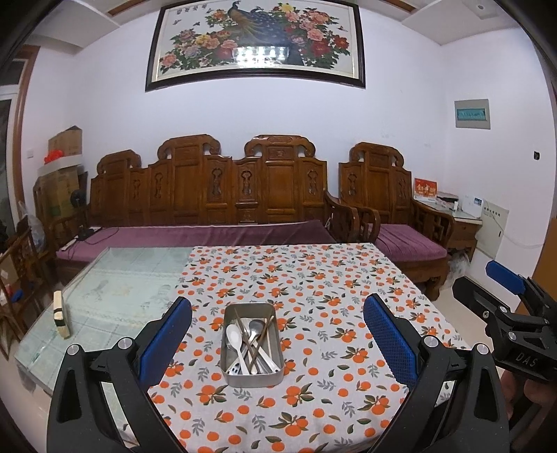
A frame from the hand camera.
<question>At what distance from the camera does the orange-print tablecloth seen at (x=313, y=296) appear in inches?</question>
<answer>24.8 in</answer>
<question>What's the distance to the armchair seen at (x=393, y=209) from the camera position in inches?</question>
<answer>63.6 in</answer>
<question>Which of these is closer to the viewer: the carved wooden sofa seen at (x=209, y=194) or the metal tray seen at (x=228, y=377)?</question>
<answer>the metal tray</answer>
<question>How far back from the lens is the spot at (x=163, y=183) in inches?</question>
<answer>58.0 in</answer>
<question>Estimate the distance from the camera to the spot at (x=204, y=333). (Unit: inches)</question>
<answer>18.6 in</answer>
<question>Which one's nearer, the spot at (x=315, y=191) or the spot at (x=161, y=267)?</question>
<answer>the spot at (x=161, y=267)</answer>
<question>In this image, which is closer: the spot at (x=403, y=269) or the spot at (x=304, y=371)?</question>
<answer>the spot at (x=304, y=371)</answer>
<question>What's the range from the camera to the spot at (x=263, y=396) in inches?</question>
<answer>12.9 in</answer>
